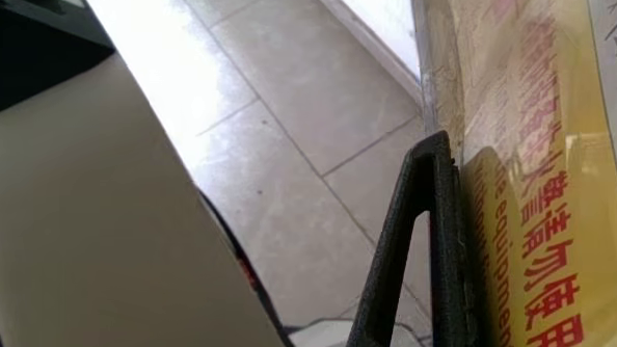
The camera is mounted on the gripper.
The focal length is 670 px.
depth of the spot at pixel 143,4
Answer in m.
about 2.00 m

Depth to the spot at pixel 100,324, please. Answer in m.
about 0.30 m

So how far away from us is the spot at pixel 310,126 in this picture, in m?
about 1.63 m

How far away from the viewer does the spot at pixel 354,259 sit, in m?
about 1.42 m

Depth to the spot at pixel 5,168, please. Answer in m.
about 0.24 m

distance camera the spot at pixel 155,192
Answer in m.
about 0.27 m

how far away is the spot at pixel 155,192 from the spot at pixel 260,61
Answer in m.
about 1.54 m

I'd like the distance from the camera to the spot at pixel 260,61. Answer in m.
about 1.78 m

